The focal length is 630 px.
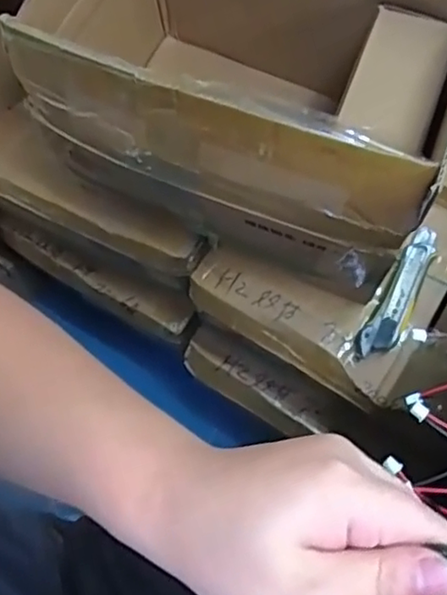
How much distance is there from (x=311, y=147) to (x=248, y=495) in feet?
0.818

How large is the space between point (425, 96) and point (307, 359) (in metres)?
0.288

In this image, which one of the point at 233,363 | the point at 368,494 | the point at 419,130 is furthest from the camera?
the point at 233,363

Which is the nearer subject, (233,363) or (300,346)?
(300,346)

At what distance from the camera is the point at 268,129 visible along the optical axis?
0.428m

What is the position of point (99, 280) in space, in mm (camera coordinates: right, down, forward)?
(-167, -27, 867)

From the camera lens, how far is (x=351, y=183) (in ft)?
1.421

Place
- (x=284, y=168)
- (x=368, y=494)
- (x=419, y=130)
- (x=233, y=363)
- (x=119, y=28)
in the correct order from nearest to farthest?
(x=368, y=494) → (x=284, y=168) → (x=419, y=130) → (x=119, y=28) → (x=233, y=363)

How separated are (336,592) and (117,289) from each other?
64.5 cm

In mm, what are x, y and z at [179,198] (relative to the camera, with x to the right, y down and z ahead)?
(-39, -91, 567)

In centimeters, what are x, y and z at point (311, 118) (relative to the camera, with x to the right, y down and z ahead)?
(5.9, -12.1, 40.9)

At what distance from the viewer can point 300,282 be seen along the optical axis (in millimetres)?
670

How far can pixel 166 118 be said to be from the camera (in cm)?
46.0

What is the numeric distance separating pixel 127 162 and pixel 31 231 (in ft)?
1.344

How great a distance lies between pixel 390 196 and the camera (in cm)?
43.3

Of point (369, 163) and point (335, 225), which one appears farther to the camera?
point (335, 225)

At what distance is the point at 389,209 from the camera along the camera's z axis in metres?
0.446

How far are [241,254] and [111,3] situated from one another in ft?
0.941

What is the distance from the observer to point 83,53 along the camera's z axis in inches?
17.09

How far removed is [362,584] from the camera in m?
0.254

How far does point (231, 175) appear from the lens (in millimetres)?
488

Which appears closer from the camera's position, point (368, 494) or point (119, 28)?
point (368, 494)

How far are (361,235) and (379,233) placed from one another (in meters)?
0.017
